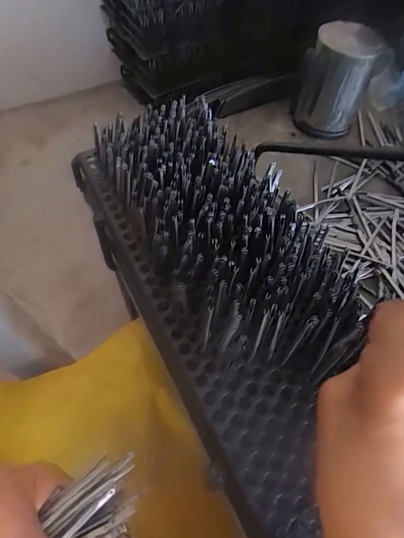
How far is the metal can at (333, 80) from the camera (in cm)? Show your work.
Endpoints: (364, 25), (304, 133)
Real size ≈ 15.2 cm
Apparent size = sqrt((364 - 304)^2 + (133 - 25)^2) = 124 px
Focal length ≈ 370 px
Depth = focal length * real size / apparent size = 370 * 15.2 / 124 = 45.4 cm
